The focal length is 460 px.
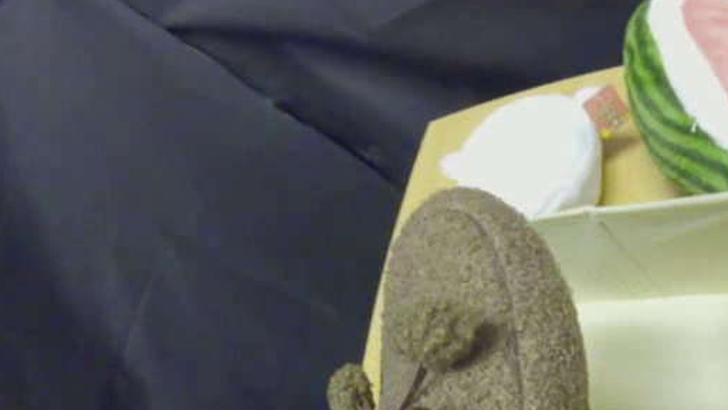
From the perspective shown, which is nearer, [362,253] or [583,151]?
[583,151]

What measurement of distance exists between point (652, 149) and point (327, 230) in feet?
2.293

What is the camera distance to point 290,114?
91.8 cm

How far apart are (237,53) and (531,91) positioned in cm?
55.4

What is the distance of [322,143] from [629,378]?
779 millimetres

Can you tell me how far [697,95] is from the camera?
250 mm

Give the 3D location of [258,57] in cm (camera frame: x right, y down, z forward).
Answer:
(-23.0, -31.9, 81.3)

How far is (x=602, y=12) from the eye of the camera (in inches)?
20.85

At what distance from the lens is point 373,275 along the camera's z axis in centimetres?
98.0

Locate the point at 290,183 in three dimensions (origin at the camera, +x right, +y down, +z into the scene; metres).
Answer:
(-0.150, -0.052, 0.902)

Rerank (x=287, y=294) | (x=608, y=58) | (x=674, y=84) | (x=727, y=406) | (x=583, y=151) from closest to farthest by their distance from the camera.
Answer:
(x=727, y=406)
(x=674, y=84)
(x=583, y=151)
(x=608, y=58)
(x=287, y=294)

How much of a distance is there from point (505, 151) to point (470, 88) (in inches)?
15.51

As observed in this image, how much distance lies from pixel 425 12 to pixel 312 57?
22.6 cm

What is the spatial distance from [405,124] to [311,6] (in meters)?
0.326

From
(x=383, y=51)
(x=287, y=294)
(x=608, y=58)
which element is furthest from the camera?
(x=287, y=294)

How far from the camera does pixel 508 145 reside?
38.8 centimetres

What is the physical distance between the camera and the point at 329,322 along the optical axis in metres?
0.923

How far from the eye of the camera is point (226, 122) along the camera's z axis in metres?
0.843

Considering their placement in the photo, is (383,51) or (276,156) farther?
(276,156)

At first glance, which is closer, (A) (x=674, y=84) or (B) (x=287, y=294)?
(A) (x=674, y=84)

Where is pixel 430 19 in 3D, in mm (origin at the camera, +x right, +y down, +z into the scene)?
(66, -327, 650)

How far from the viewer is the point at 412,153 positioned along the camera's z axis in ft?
3.015

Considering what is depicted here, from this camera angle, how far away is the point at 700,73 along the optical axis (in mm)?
255
